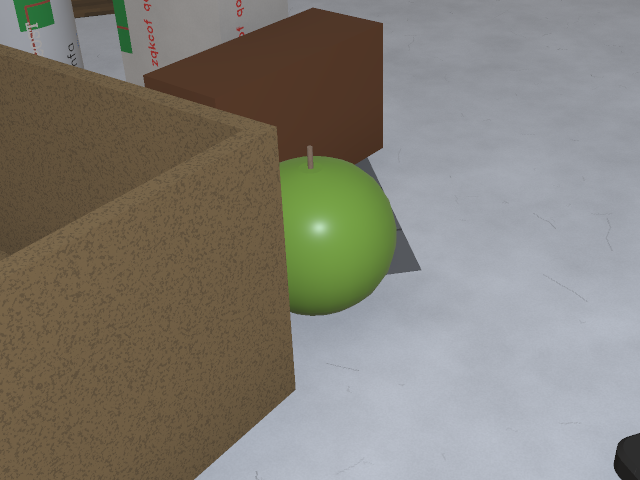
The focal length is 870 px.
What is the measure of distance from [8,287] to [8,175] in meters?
0.205

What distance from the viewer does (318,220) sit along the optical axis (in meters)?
0.362

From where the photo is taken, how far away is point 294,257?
0.363 m

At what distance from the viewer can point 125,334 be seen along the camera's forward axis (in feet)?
0.881

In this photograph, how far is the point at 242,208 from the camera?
296 mm

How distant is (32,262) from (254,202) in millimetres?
90

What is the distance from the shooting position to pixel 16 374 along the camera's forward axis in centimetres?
23.8

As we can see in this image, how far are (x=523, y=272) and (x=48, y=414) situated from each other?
253 millimetres

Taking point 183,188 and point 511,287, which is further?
point 511,287

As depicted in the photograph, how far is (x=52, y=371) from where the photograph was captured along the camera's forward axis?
249 mm

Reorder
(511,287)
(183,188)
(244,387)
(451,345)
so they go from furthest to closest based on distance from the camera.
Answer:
(511,287) > (451,345) > (244,387) > (183,188)

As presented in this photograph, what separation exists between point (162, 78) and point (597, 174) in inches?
10.09

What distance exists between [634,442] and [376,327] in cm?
12.5

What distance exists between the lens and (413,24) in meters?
0.750

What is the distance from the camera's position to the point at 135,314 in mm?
269

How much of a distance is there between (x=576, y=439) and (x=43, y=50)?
0.409 m

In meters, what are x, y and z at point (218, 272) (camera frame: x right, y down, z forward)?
(-0.035, 0.011, 0.296)

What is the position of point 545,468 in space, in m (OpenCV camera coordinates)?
(0.083, 0.085, 0.320)

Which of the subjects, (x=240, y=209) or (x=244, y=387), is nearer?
(x=240, y=209)

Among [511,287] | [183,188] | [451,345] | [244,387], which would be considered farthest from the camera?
[511,287]

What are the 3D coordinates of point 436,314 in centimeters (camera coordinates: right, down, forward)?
(5.4, 3.5, 40.2)

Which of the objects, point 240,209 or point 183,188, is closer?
point 183,188

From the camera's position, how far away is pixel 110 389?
0.888 ft
